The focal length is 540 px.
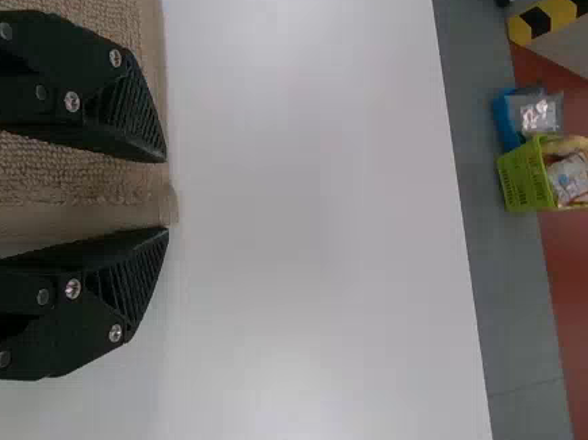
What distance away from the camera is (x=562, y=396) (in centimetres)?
178.0

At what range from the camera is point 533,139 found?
166.7cm

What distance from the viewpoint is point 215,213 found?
0.226m

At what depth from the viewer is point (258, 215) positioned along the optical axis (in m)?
0.238

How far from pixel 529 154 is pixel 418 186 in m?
1.569

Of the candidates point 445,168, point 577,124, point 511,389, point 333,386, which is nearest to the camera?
point 333,386

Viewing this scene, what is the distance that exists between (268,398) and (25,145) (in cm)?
13.2

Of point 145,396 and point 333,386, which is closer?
point 145,396

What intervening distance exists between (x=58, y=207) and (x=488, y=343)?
160.8cm

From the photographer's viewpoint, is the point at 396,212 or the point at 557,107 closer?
the point at 396,212

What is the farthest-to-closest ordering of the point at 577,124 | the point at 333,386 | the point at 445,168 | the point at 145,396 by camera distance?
the point at 577,124, the point at 445,168, the point at 333,386, the point at 145,396

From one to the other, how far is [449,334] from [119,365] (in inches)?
7.03

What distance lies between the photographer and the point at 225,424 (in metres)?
0.210

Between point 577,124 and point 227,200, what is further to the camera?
point 577,124

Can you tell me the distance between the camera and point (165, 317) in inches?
8.08

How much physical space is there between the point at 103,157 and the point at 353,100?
5.46 inches

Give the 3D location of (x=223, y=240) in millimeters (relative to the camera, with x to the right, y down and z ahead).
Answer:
(-29, 8, 226)

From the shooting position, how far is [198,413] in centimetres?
20.5

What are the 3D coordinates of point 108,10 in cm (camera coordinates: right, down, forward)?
(-7.3, -8.3, 21.3)

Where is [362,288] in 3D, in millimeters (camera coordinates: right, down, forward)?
(34, 34, 264)

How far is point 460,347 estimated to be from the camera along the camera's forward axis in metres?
0.297

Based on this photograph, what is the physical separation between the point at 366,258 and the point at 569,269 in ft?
6.585

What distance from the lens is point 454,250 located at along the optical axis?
0.311m
